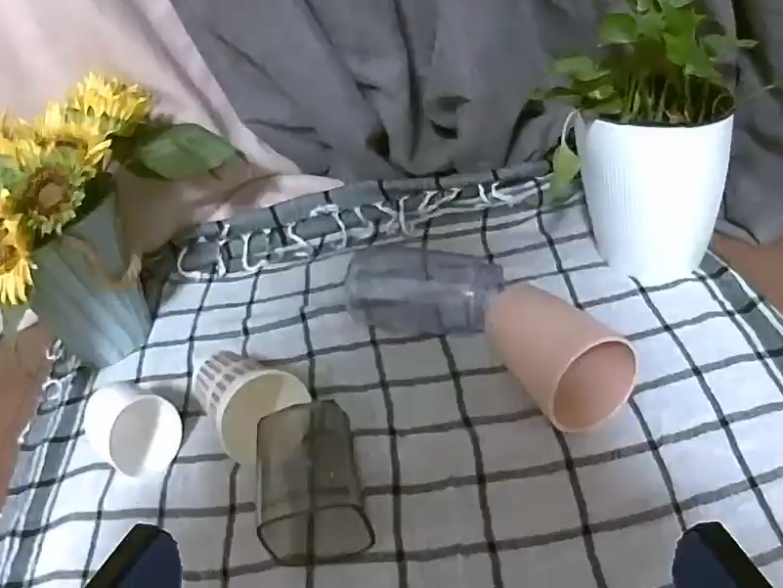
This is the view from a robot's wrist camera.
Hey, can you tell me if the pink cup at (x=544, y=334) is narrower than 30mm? No.
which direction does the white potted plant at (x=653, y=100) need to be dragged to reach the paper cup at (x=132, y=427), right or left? Left.
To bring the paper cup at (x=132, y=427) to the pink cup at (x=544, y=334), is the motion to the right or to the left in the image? Right.
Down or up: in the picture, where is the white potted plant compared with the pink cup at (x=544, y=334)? Up.
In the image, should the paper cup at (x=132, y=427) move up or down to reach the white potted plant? Up.
